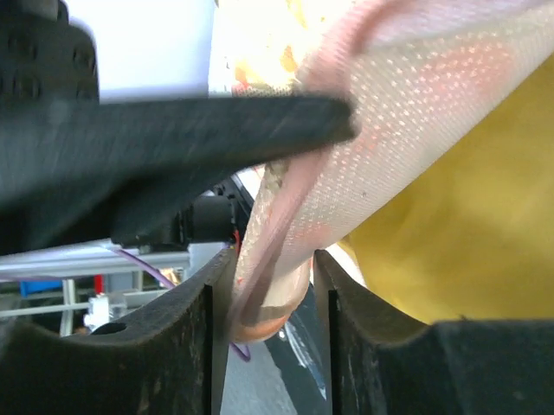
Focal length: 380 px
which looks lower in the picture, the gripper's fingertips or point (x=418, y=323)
point (x=418, y=323)
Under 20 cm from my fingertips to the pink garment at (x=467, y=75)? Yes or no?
yes
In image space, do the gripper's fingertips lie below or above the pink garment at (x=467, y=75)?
below
